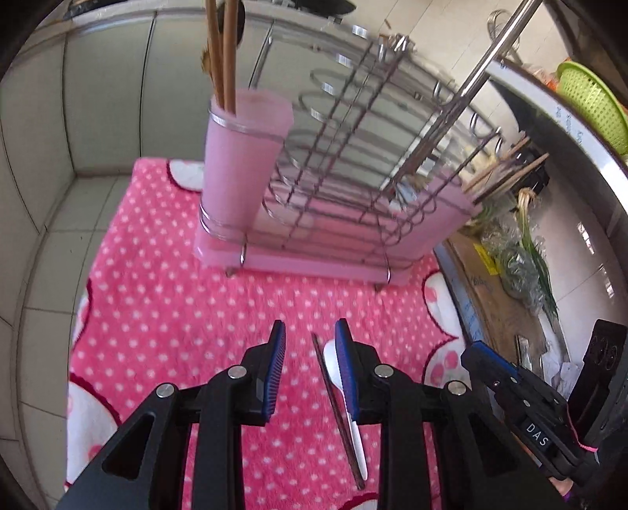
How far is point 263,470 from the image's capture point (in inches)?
5.96

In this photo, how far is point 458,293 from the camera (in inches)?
16.31

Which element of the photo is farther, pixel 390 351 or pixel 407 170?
pixel 407 170

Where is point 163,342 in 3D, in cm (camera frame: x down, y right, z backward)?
(6.9, -13.4, -18.0)

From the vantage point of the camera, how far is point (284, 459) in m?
0.165

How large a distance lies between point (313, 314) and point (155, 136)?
926 mm

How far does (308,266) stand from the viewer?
0.252m

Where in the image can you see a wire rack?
[353, 157]

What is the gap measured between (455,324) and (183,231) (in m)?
0.404

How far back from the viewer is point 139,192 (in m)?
0.235

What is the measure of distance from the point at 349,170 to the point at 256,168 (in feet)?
3.392

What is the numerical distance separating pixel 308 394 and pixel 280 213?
19.2cm

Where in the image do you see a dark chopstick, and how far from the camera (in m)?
(334,408), 0.208 m

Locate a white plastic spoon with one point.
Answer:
(332,363)

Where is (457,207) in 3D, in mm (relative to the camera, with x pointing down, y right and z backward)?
(-56, 141, -199)

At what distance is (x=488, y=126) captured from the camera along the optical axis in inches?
24.10

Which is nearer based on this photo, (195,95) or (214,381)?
(214,381)

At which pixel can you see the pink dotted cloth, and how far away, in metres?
[177,314], 0.200 metres

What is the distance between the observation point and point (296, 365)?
222 millimetres

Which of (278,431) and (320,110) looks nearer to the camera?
(278,431)

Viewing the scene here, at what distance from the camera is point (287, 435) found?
0.592 ft
